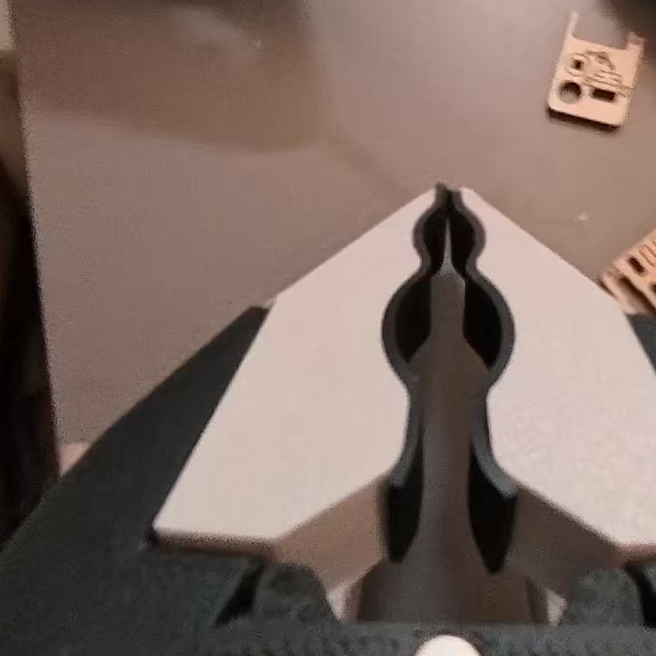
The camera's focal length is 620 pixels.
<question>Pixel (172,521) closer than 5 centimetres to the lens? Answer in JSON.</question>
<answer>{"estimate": false}</answer>
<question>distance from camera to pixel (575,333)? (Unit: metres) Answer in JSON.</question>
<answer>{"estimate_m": 0.086}</answer>
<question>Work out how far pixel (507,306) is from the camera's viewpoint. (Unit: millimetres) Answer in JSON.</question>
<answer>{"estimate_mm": 93}</answer>
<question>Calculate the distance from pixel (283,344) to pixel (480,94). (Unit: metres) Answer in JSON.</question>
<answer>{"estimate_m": 0.113}</answer>
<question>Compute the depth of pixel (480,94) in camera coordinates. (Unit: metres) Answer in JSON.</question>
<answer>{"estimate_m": 0.167}</answer>
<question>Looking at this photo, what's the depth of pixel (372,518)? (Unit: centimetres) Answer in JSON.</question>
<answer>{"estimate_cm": 7.4}</answer>
